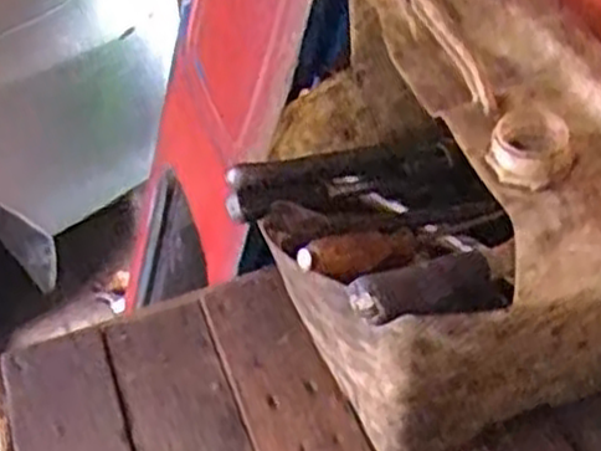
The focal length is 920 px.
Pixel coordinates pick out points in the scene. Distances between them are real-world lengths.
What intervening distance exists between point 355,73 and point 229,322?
0.875 ft

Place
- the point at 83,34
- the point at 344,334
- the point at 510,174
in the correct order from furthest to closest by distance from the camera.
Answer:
1. the point at 83,34
2. the point at 344,334
3. the point at 510,174

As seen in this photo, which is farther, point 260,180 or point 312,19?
point 312,19

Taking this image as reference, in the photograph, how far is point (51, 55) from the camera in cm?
139.7

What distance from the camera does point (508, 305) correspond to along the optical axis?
64.5cm

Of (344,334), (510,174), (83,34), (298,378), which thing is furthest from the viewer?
(83,34)

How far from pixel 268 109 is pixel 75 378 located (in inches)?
12.58

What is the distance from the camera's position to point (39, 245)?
5.247ft

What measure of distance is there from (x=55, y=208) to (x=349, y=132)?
0.83m

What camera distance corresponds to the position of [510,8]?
0.73 meters

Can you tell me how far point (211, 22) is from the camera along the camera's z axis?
3.691 feet

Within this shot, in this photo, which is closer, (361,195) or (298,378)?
(361,195)

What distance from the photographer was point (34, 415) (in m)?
0.83

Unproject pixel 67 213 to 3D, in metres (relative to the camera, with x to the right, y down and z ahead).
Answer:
(-0.396, -0.021, 1.584)

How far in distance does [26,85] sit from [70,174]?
0.18m

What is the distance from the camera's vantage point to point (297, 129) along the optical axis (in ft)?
2.74

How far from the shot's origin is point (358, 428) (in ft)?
2.61

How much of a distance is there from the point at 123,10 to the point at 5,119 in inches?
9.59

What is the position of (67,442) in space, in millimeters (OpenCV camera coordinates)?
(-201, 188, 811)

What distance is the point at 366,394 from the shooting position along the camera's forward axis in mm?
737

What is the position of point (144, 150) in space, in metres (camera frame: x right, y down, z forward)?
(-0.265, -0.127, 1.579)

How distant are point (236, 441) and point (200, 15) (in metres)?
0.56

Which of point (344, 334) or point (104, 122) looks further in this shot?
point (104, 122)
